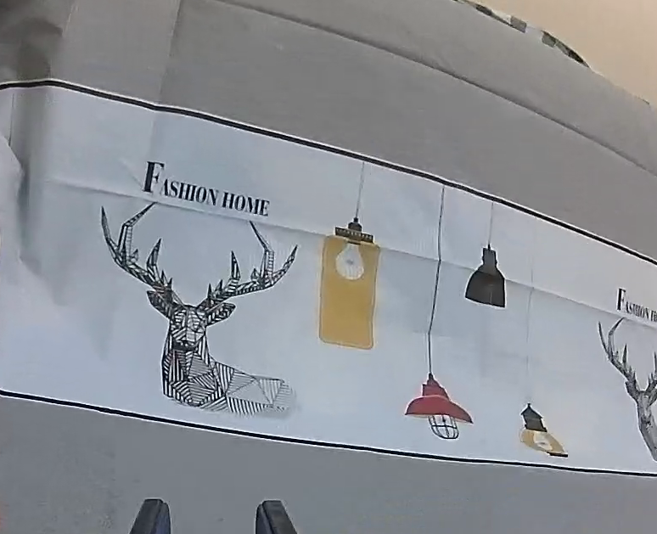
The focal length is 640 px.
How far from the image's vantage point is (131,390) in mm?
482

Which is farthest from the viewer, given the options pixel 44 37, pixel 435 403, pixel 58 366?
pixel 435 403

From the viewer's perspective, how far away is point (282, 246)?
2.045 ft

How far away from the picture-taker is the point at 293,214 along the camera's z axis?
63.1cm

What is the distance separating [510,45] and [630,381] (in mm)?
460

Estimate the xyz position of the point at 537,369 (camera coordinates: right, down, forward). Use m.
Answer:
(0.251, 0.113, 0.714)

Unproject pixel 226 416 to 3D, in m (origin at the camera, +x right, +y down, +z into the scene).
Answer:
(-0.083, 0.122, 0.503)

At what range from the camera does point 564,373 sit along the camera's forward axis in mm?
732

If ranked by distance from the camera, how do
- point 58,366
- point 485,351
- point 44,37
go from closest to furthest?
point 58,366, point 44,37, point 485,351

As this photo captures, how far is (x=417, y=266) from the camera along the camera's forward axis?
67.4 cm

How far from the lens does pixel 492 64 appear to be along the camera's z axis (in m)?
0.730

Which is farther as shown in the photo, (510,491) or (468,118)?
(468,118)

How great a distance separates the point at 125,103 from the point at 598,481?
0.622 metres

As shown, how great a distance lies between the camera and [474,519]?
18.96 inches

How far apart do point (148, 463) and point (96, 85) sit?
349 mm

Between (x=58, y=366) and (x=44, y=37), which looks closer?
(x=58, y=366)

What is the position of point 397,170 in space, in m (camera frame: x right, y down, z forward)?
(0.076, -0.105, 0.677)

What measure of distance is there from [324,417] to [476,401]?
7.56 inches

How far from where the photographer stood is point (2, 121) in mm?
529

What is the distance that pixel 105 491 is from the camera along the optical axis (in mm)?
364

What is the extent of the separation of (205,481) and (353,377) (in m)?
0.223

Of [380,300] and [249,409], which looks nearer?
[249,409]

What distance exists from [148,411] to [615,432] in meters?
0.583
